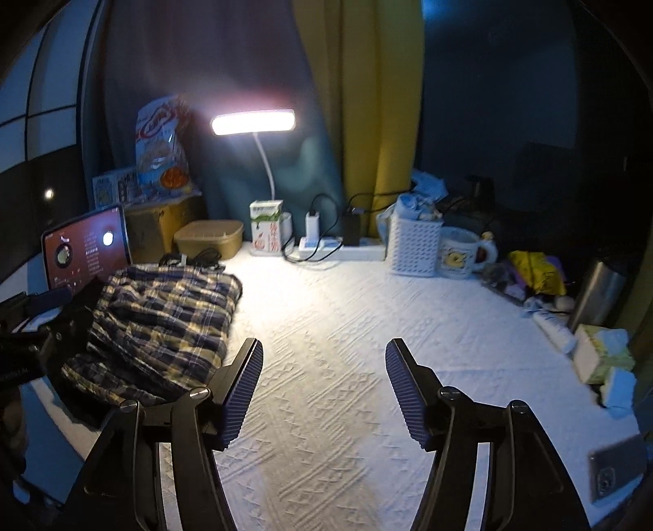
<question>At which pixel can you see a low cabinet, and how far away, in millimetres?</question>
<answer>Low cabinet not visible.</answer>
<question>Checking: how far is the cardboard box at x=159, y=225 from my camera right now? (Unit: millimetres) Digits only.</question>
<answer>466</answer>
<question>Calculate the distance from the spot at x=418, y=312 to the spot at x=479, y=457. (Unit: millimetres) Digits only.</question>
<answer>248</answer>
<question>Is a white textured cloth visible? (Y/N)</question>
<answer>Y.</answer>
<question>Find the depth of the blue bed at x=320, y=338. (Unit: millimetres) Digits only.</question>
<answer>Not visible.</answer>
